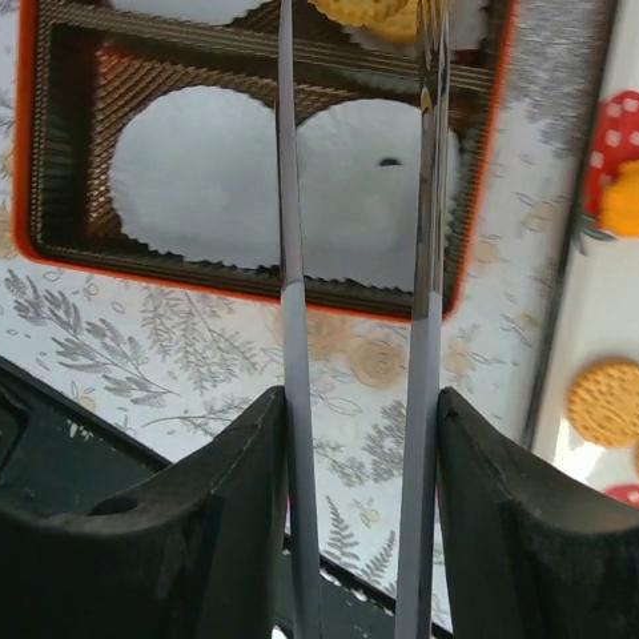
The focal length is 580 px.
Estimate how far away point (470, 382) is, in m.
0.32
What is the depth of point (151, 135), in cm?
28.3
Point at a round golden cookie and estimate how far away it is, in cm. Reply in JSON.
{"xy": [613, 405], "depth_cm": 30.0}
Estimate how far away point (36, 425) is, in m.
0.33
